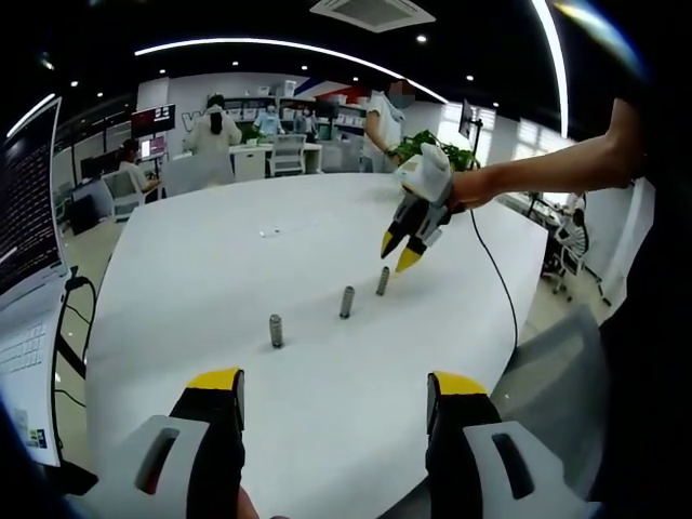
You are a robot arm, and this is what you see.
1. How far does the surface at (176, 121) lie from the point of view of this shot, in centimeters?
It's 349.5 cm away.
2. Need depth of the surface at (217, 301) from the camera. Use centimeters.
Roughly 35.1 cm.
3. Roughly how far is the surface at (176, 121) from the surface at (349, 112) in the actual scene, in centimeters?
437.2 cm or so.
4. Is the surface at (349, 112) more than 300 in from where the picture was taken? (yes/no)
No.
